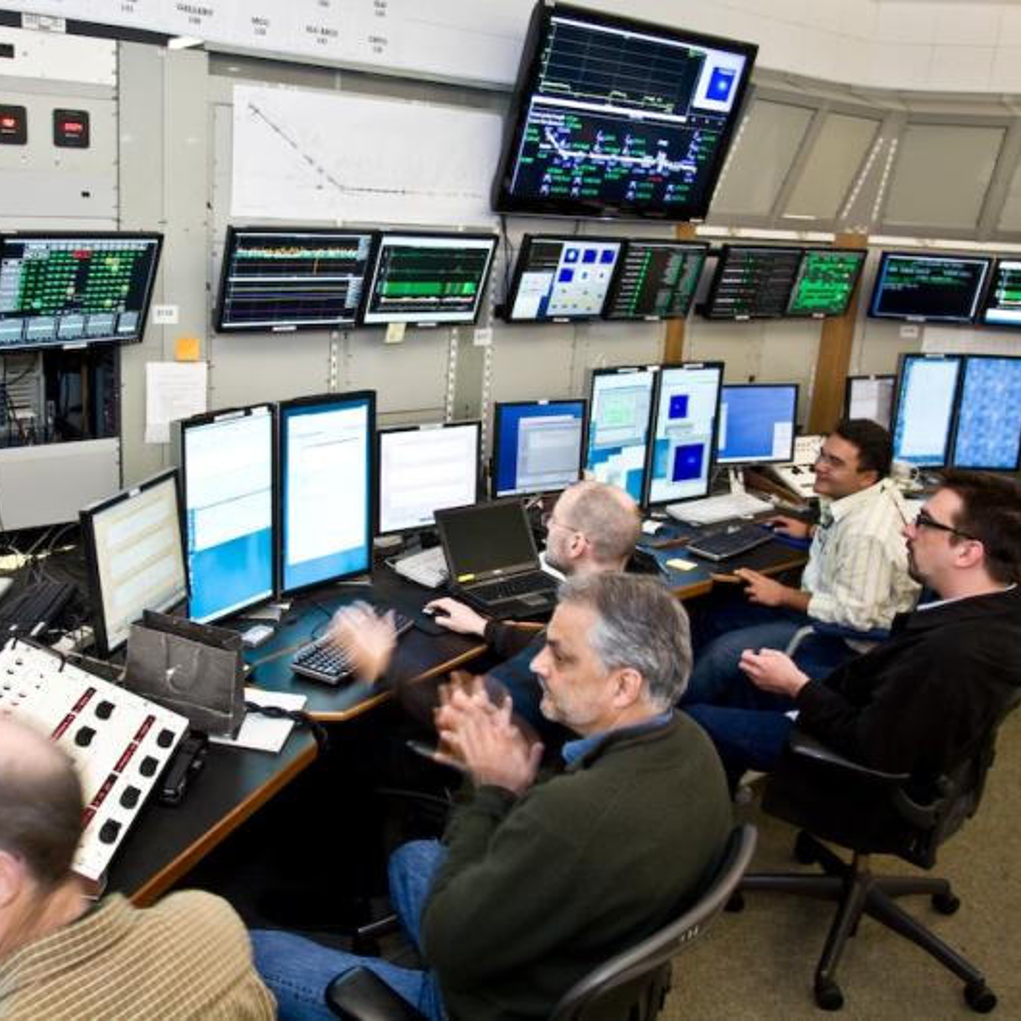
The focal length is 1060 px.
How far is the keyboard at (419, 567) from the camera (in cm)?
315.8
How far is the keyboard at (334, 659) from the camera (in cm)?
248.0
